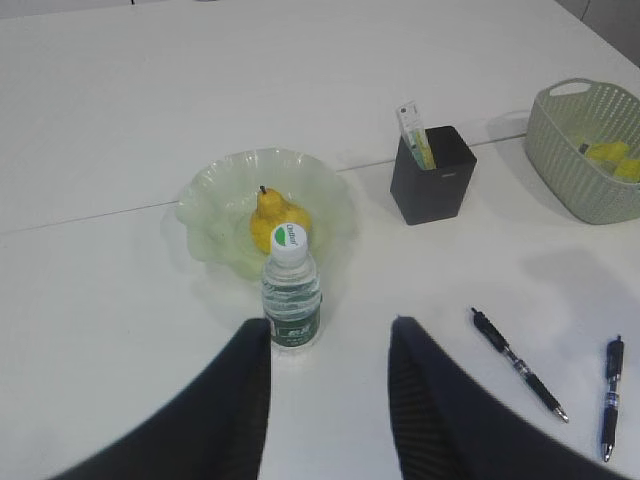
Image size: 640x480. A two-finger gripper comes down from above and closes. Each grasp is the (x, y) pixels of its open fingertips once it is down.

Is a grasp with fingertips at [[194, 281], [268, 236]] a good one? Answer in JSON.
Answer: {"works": false, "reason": "misses"}

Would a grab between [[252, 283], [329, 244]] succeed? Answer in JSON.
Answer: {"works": true}

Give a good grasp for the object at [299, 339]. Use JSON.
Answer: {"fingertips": [[248, 250], [328, 272]]}

